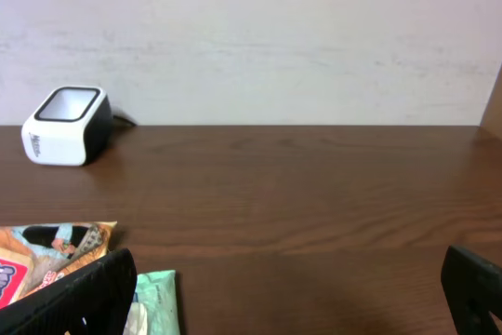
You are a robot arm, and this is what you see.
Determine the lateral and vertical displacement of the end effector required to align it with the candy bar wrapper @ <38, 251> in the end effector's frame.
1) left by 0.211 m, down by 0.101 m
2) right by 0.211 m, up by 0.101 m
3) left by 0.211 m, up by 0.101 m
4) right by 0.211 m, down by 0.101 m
1)
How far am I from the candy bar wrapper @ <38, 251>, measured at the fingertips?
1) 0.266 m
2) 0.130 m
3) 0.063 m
1)
